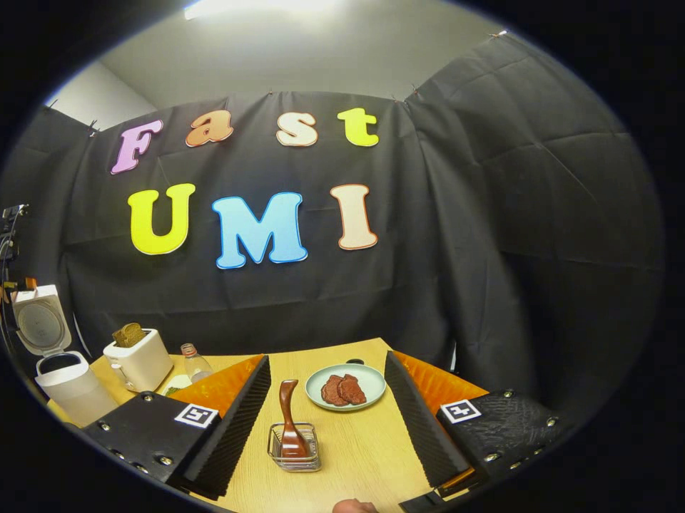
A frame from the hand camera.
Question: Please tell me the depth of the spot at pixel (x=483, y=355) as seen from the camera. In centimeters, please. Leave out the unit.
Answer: 62.7

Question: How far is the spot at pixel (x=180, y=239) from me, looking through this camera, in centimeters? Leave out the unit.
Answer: 73.4

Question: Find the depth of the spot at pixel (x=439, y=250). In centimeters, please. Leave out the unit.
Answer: 83.4

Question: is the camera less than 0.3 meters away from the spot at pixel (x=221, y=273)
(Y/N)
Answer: N

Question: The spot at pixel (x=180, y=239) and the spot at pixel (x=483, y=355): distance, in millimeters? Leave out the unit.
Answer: 1234

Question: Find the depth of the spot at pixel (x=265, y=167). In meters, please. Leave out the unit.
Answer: 0.848

